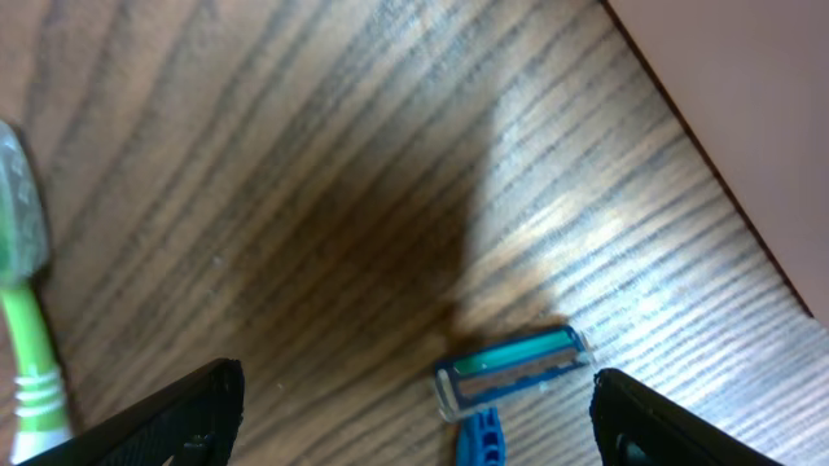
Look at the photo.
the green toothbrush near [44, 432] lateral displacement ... 4 in to the left
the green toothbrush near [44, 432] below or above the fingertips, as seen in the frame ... below
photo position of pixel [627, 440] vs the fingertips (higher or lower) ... lower
